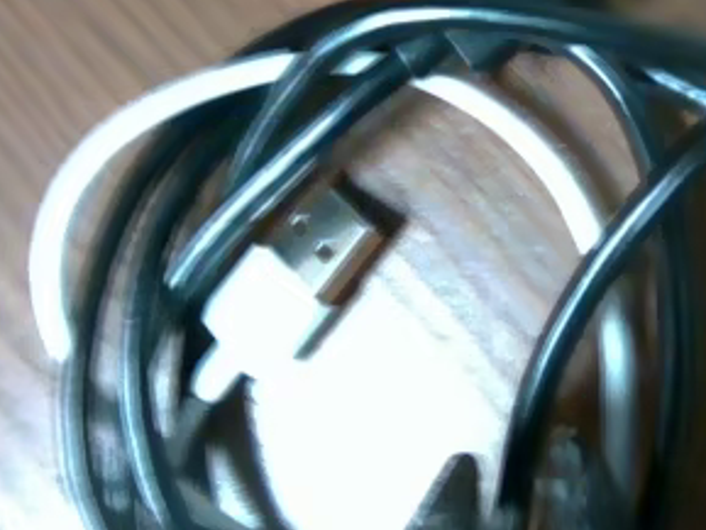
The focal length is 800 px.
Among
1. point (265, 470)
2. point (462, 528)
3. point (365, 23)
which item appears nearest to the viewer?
point (462, 528)

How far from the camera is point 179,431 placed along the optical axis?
0.12 m

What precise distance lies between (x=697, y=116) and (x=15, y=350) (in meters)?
0.11

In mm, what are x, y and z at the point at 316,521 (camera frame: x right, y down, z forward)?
(-5, 37, 118)

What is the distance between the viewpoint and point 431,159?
11.1 centimetres

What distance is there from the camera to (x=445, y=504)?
0.08 metres

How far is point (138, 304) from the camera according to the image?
0.12 meters

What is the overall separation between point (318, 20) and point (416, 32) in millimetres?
18

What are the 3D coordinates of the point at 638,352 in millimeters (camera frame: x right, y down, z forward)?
(38, 12, 100)

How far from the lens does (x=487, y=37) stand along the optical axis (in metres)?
0.10

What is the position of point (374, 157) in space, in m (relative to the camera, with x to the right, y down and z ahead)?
(0.004, -0.015, 0.113)

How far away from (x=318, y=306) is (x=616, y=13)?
0.186 ft

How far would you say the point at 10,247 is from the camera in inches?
5.30

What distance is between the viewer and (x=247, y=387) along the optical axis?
0.12 meters

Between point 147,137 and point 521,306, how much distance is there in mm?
60

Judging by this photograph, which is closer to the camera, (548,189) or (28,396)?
(548,189)

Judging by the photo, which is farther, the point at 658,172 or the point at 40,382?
the point at 40,382

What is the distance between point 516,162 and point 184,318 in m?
0.05

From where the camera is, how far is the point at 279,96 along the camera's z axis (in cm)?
10.7

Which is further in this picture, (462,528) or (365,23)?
(365,23)

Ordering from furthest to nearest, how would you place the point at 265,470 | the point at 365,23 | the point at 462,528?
the point at 265,470 > the point at 365,23 > the point at 462,528

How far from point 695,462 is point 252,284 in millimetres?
65

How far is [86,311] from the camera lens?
12.4cm
